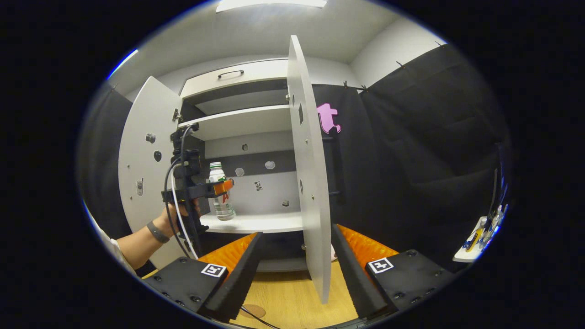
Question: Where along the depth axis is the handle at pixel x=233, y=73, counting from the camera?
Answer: 18 inches

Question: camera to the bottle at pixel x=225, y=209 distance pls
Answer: 16 inches

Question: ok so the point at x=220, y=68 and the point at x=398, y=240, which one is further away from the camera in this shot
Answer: The point at x=398, y=240

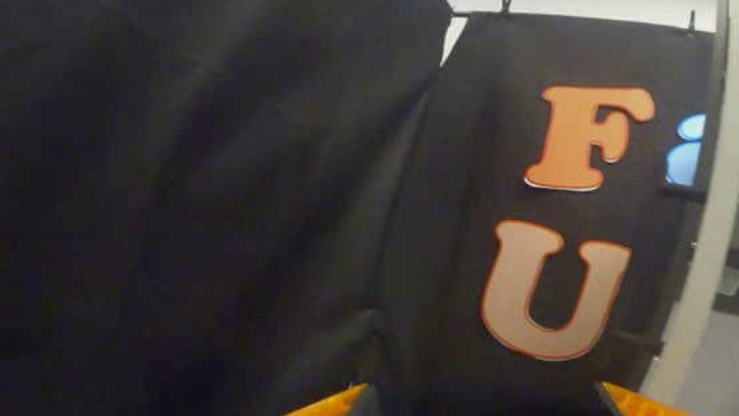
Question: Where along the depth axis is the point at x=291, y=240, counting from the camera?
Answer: 28 inches

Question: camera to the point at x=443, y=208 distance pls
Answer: 38 inches

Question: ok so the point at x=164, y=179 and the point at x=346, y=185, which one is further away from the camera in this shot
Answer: The point at x=346, y=185

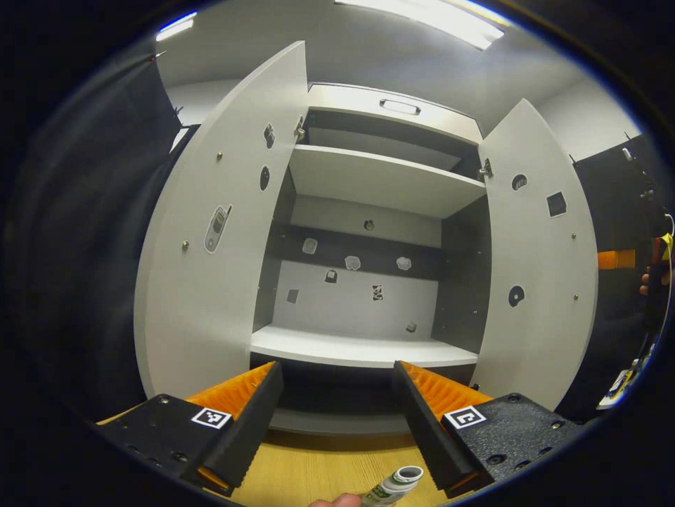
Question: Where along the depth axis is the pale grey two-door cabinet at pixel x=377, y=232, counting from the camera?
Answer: 27 inches

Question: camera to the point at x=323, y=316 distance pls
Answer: 25 inches

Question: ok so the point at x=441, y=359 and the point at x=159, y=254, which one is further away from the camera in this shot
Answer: The point at x=441, y=359

